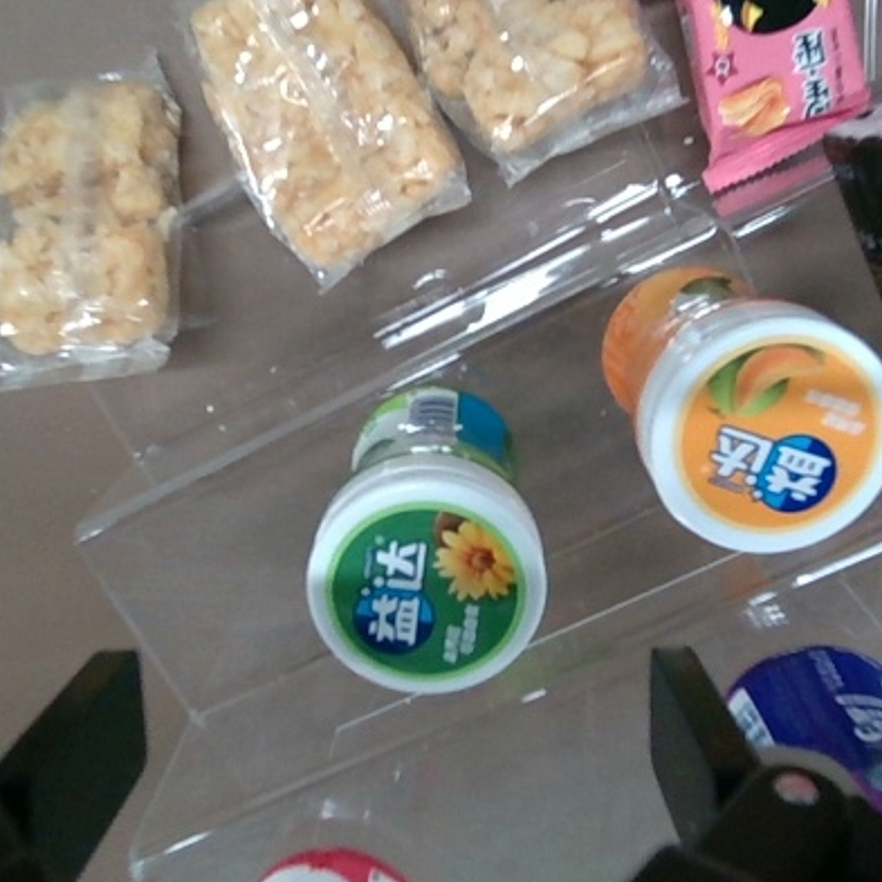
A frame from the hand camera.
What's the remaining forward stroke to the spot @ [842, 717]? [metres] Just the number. 0.035
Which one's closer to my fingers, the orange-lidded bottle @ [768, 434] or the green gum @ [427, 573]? green gum
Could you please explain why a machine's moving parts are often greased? Grease reduces friction and wear between the parts as they move.
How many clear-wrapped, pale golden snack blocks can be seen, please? Three snack blocks.
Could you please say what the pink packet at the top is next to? The pink packet is next to one of the clear-wrapped golden snack blocks.
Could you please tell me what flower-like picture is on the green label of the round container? It shows a yellow flower with a darker centre.
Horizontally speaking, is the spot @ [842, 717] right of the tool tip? Yep
